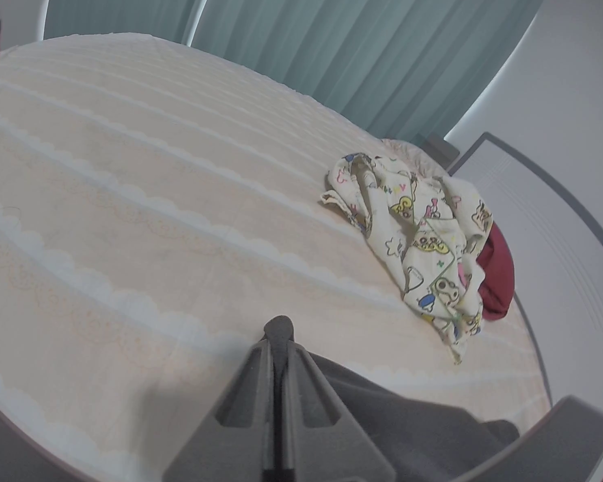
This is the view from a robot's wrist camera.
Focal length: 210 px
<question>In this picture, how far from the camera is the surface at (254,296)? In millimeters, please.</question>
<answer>Around 134 mm.</answer>
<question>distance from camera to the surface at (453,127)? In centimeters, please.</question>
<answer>Around 123.3 cm.</answer>
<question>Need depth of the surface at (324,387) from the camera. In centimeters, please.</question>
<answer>Around 6.2 cm.</answer>
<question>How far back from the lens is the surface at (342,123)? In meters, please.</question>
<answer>Around 0.771 m.</answer>
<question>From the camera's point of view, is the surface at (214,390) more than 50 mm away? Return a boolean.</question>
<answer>True</answer>
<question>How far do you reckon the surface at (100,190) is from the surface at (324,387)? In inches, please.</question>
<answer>Around 7.4 in.</answer>
